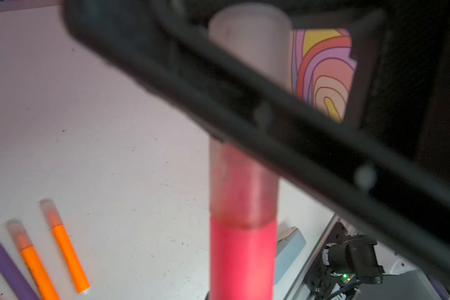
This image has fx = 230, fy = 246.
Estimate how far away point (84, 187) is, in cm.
37.0
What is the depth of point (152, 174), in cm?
42.9
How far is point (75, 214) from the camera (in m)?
0.35
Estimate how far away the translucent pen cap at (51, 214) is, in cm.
31.4
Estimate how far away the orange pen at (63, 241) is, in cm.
31.1
